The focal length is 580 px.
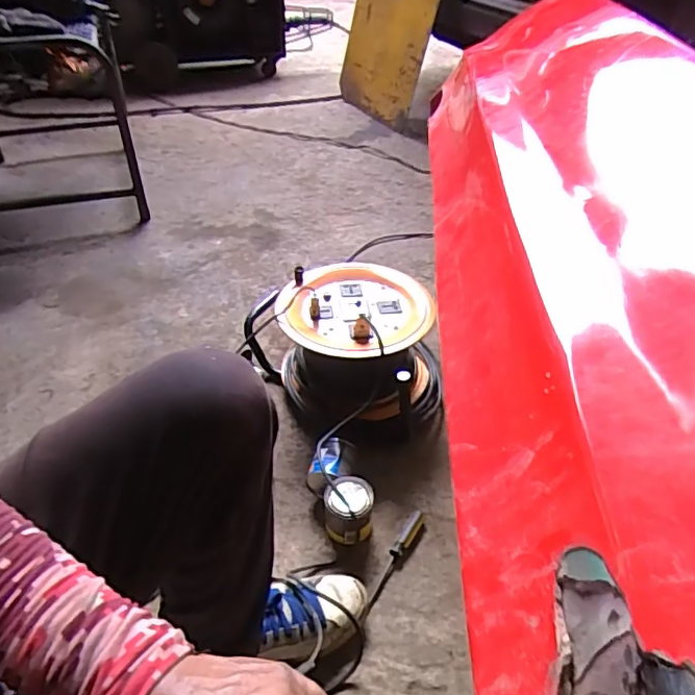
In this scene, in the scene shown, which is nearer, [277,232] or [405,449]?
[405,449]

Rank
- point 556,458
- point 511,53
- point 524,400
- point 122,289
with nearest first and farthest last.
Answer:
point 556,458, point 524,400, point 511,53, point 122,289

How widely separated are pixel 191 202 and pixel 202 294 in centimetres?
59.6

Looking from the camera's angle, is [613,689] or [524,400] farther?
[524,400]

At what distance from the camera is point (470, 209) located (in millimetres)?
573

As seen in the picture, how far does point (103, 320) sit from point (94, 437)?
1053 mm

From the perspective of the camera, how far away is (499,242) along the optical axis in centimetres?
46.8

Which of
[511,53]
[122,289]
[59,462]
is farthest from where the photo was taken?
[122,289]

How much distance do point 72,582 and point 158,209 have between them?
67.82 inches

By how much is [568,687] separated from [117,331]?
1.293 metres

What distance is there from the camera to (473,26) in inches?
88.89

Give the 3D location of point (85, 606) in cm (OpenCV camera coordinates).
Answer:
(-14.7, 14.6, 32.7)

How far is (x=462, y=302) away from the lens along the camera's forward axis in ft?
1.587

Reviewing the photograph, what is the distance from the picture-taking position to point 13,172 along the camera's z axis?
6.916 ft

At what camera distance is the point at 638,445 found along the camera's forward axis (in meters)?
0.283

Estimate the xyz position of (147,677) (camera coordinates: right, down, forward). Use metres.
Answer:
(-0.106, 0.175, 0.308)

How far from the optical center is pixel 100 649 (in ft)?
1.025

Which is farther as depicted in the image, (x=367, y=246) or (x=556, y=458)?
(x=367, y=246)

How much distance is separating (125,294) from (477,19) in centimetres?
175.0

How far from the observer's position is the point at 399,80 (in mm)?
2440

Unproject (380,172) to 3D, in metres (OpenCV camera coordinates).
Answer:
(0.118, -0.620, 2.061)

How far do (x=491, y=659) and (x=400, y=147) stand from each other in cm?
215.0

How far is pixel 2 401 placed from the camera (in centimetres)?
113.4
